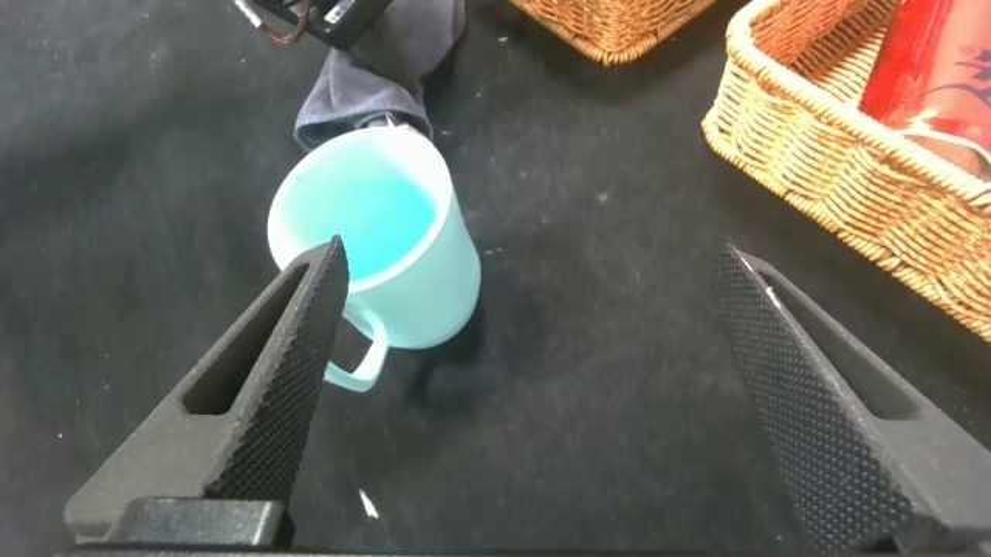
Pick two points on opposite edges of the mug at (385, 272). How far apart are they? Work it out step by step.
True size ≈ 10.5 cm
Edges: (330, 142), (417, 346)
Apparent size = √((417 − 330)² + (346 − 142)²) = 222 px
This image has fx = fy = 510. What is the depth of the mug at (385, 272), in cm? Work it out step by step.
Depth = focal length × true size / apparent size = 510 × 10.5 / 222 = 24.1 cm
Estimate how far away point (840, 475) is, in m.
0.076
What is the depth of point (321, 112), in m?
0.313
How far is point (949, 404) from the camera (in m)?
0.214
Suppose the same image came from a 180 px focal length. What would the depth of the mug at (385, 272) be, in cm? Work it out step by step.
Depth = focal length × true size / apparent size = 180 × 10.5 / 222 = 8.5 cm
